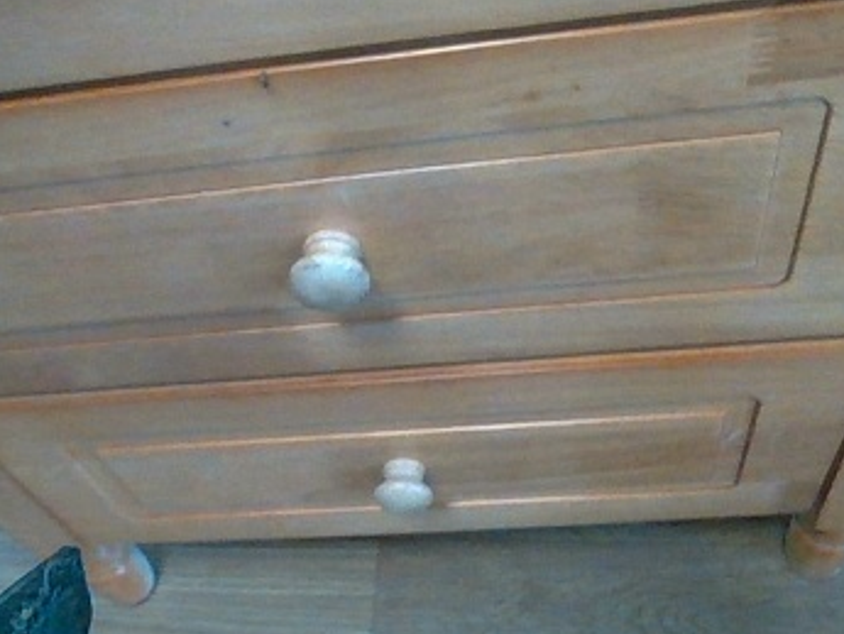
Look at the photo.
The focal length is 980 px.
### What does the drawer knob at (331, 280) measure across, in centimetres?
2.3 cm

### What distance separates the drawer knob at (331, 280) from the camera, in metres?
0.296 m

